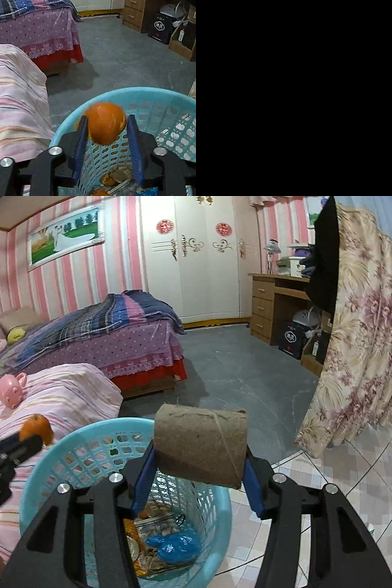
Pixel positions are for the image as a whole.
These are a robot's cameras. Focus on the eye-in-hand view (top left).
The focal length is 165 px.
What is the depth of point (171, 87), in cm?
109.8
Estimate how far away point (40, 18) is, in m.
0.76
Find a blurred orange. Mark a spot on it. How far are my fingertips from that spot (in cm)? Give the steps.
Where the fingertips would meet: at (106, 123), depth ≈ 13.1 cm
Blurred orange: at (104, 124), depth ≈ 11.0 cm
Ahead = object depth - fingertip depth = 11.0 - 13.1 = -2.1 cm
Right of the fingertips ≈ -0.1 cm
Down from the fingertips ≈ -0.5 cm
Distance = √(ahead² + right² + down²) = √((-2.1)² + (-0.1)² + (-0.5)²) = 2.2 cm
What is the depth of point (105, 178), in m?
0.32
